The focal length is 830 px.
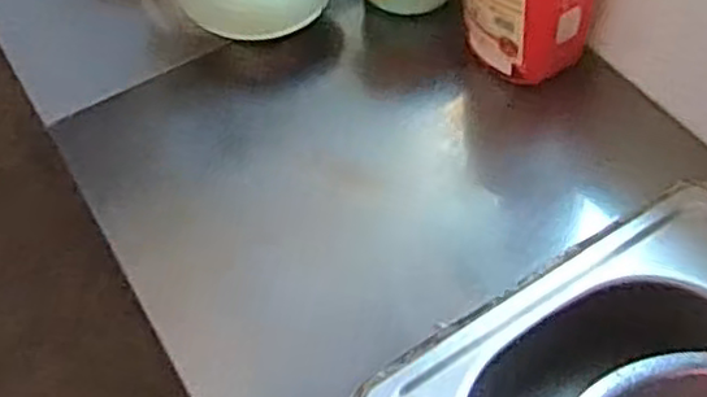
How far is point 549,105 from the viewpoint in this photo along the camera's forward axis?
0.94 m

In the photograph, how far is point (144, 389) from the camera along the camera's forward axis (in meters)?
1.47

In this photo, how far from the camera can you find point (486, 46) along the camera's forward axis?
89.8 centimetres

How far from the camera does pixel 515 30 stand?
851 millimetres

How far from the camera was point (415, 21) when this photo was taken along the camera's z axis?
1.02 meters

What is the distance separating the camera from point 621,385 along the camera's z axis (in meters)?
0.64

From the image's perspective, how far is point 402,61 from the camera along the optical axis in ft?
3.42

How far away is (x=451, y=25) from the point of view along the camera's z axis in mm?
1010

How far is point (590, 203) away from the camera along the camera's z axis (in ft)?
3.12
